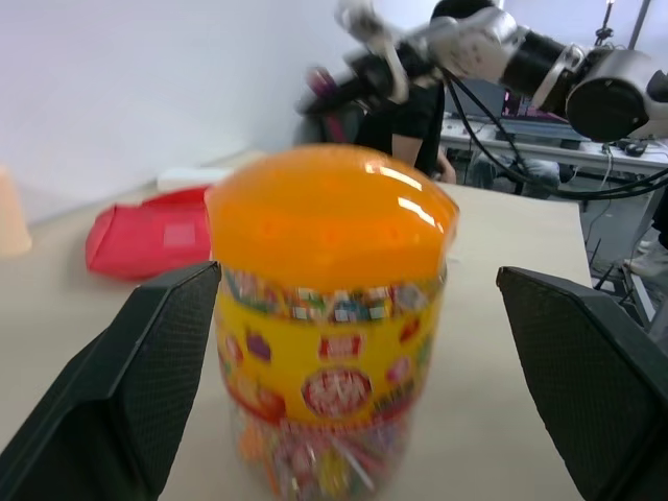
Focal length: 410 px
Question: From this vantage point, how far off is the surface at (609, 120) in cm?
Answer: around 35 cm

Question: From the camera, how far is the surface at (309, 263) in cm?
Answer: around 16 cm

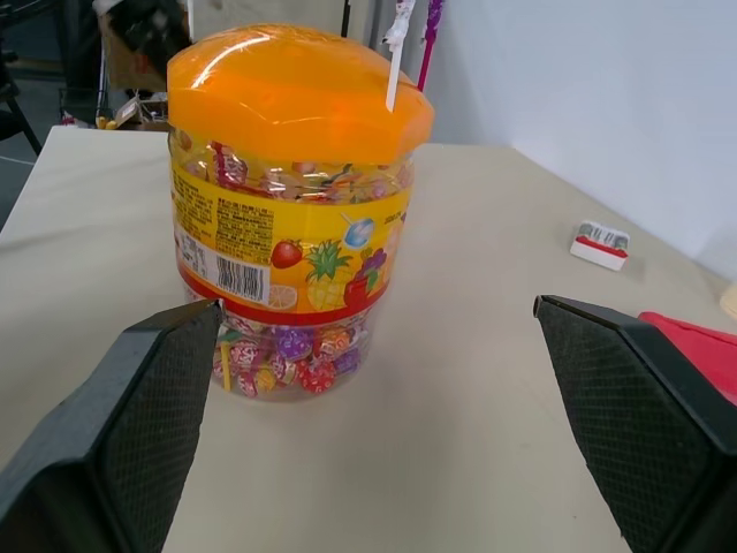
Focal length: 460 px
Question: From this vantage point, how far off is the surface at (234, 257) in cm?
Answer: around 23 cm

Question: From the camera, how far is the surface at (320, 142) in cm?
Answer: around 20 cm

